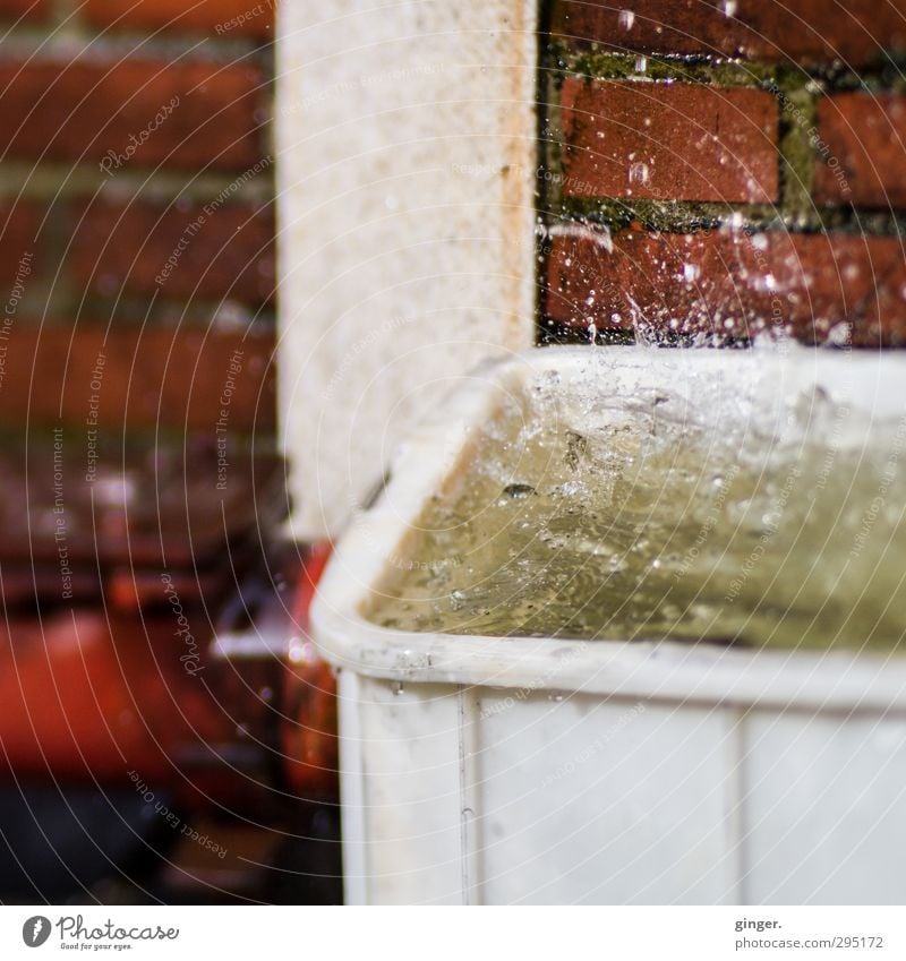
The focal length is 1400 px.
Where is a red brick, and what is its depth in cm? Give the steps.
Location: (668, 142)
Endpoints: (564, 135), (775, 148)
Size in the image = sqrt((775 - 564)**2 + (148 - 135)**2) = 211 px
True size ~ 11.8 cm
Distance from the camera = focal length * true size / size in the image = 1400 * 11.8 / 211 = 78.3 cm
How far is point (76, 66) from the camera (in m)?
0.891
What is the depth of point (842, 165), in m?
0.867
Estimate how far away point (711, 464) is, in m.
0.822
